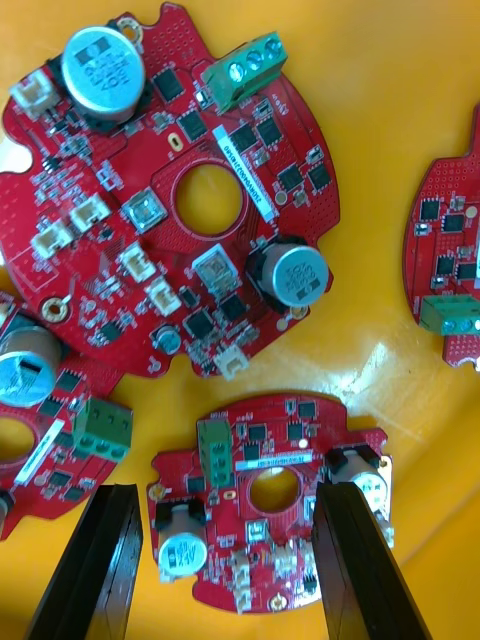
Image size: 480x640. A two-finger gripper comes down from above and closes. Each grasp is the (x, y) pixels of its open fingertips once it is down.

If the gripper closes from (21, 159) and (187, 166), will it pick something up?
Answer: No

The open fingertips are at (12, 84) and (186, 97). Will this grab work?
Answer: Yes

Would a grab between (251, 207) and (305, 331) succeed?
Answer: Yes

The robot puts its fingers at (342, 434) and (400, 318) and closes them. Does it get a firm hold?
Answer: No

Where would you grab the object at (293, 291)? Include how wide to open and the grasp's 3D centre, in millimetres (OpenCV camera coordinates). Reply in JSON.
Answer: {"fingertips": [[250, 344], [311, 201]], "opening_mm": 44, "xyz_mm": [14, -10, 112]}

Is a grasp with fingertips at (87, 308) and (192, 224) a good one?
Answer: Yes

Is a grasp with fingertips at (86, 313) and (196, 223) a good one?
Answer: Yes

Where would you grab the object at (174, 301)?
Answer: [[104, 309], [193, 245]]

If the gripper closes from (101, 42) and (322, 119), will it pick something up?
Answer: No

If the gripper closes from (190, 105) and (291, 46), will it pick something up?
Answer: Yes

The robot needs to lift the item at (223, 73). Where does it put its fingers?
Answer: [[209, 3], [270, 139]]

